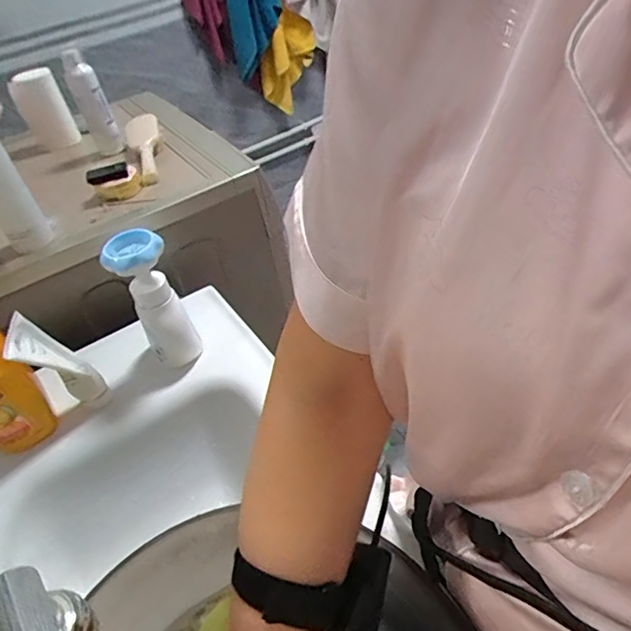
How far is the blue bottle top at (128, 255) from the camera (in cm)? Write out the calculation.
Edge pixels: (100, 252), (163, 251)
Real size ≈ 7.4 cm
Size in pixels = √((163 − 100)² + (252 − 251)²) = 63 px
Focal length ≈ 510 px
Distance = focal length × real size ÷ size in pixels = 510 × 7.4 ÷ 63 = 59.9 cm
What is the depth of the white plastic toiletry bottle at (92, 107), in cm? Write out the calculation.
Edge pixels: (68, 47), (116, 154)
Real size ≈ 20.4 cm
Size in pixels = √((116 − 68)² + (154 − 47)²) = 117 px
Distance = focal length × real size ÷ size in pixels = 510 × 20.4 ÷ 117 = 88.9 cm
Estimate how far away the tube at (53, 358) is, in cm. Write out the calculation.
Edge pixels: (8, 328), (107, 400)
Real size ≈ 14.9 cm
Size in pixels = √((107 − 8)² + (400 − 328)²) = 122 px
Distance = focal length × real size ÷ size in pixels = 510 × 14.9 ÷ 122 = 62.3 cm
